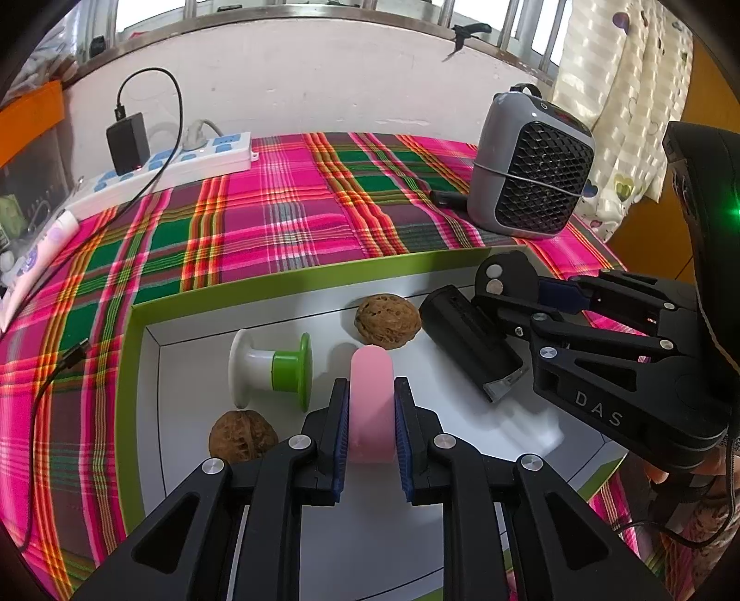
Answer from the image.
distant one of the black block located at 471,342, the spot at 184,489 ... black block located at 471,342
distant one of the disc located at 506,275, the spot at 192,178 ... spot at 192,178
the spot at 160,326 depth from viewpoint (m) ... 0.114
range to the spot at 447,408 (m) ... 0.130
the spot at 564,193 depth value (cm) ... 19.0
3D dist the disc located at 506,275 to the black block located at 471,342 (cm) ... 5.0
